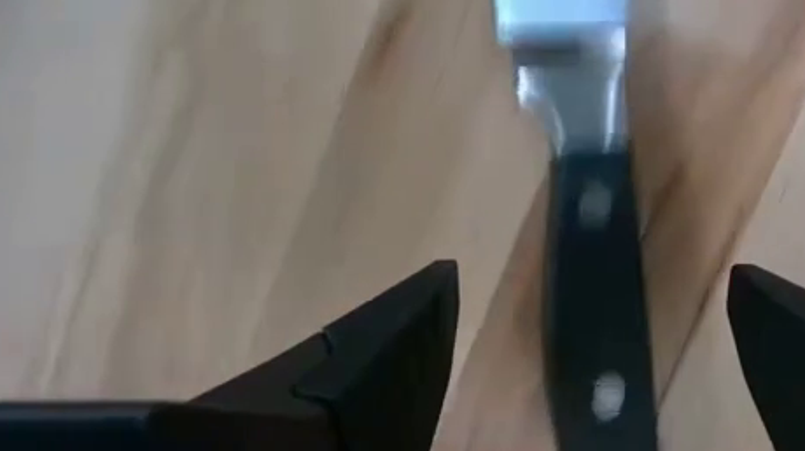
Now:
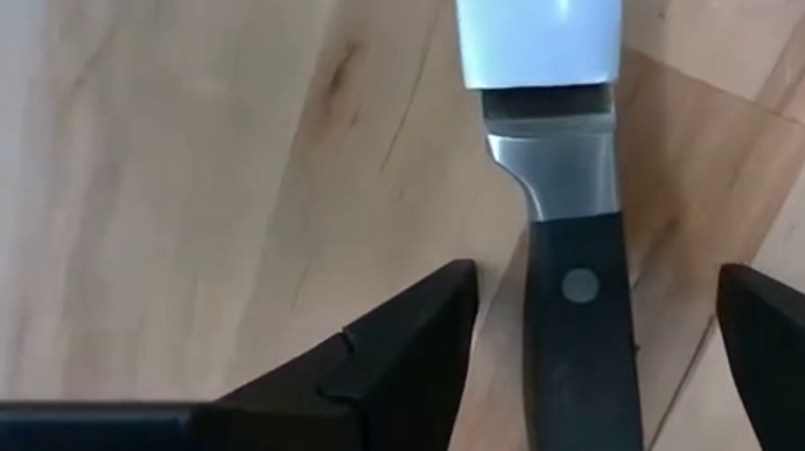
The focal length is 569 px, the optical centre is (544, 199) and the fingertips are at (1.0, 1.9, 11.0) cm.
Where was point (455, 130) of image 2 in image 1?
[485, 97]
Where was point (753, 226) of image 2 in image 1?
[750, 181]
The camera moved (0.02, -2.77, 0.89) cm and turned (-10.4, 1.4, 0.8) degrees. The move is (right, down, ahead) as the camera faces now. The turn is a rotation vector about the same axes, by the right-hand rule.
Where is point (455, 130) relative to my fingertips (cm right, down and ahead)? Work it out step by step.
In image 1: (485, 97)
Lens distortion: small
Corrected for the turn = (485, 97) rotated by (10.4, -1.4, -0.8) degrees = (465, -14)
Disparity in y = -14 - 130 = -144 px
Pixels from centre = -14 - 199 = -213 px
Depth = (focal length × move down - pixels from centre × move ahead) / disparity = (569 × (-2.77) - (-213) × 0.89) / (-144) = (-1576.13 - (-189.57)) / (-144) = -1386.56 / (-144) = 9.6 cm
Right of the camera = (x - centre x) × depth / focal length = (455 - 544) × 9.6 / 569 = -1.5 cm
Down from the camera = (y - centre y) × depth / focal length = (130 - 199) × 9.6 / 569 = -1.2 cm
From the fingertips = (right, down, depth) - fingertips = (-1.5, -1.2, 9.6) - (1.0, 1.9, 11.0) = (-2.5, -3.1, -1.4) cm
Between the fingers? no
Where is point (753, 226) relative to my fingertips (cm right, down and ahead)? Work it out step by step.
In image 1: (750, 181)
Lens distortion: small
Corrected for the turn = (750, 181) rotated by (10.4, -1.4, -0.8) degrees = (738, 74)
Disparity in y = 74 - 226 = -152 px
Pixels from centre = 74 - 199 = -125 px
Depth = (focal length × move down - pixels from centre × move ahead) / disparity = (569 × (-2.77) - (-125) × 0.89) / (-152) = (-1576.13 - (-111.25)) / (-152) = -1464.88 / (-152) = 9.6 cm
Right of the camera = (x - centre x) × depth / focal length = (753 - 544) × 9.6 / 569 = 3.5 cm
Down from the camera = (y - centre y) × depth / focal length = (226 - 199) × 9.6 / 569 = 0.5 cm
From the fingertips = (right, down, depth) - fingertips = (3.5, 0.5, 9.6) - (1.0, 1.9, 11.0) = (2.5, -1.4, -1.4) cm
Between the fingers? maybe
